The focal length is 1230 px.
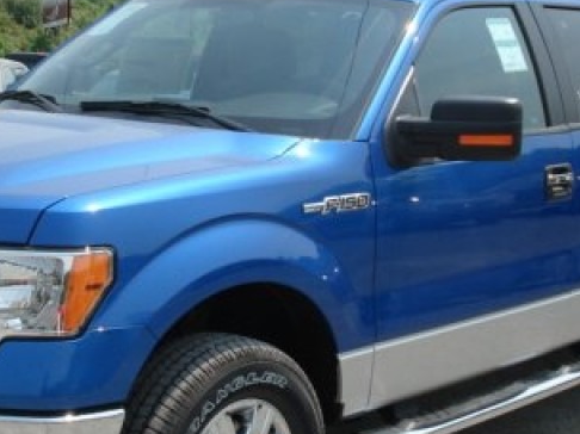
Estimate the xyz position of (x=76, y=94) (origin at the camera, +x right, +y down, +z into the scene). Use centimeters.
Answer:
(-82, -47, 473)

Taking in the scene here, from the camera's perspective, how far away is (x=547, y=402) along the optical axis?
250 inches

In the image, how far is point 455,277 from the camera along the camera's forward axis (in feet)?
14.6

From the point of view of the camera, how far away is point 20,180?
133 inches

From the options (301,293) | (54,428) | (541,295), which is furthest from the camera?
(541,295)

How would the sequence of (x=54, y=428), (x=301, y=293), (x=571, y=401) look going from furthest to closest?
(x=571, y=401)
(x=301, y=293)
(x=54, y=428)

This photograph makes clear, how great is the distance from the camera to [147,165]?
3642 mm

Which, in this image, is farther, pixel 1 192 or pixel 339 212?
pixel 339 212

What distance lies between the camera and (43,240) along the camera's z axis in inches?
126

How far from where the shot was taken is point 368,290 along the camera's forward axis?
13.4ft

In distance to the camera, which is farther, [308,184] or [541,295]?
[541,295]

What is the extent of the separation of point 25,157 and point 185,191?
0.49 m

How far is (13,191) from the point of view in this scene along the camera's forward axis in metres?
3.30

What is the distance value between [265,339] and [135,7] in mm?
1861

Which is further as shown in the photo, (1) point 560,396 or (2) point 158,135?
(1) point 560,396

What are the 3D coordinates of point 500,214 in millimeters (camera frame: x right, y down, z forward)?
(785, -12, 4619)

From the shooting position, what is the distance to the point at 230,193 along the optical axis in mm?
3628

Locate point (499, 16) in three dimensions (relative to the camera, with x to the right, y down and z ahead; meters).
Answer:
(0.86, -0.82, 5.05)

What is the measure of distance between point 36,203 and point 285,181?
868 mm

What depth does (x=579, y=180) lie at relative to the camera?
507 cm

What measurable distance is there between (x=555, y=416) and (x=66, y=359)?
3511mm

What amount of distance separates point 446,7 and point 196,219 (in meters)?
1.69

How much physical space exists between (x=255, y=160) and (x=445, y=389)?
5.12ft
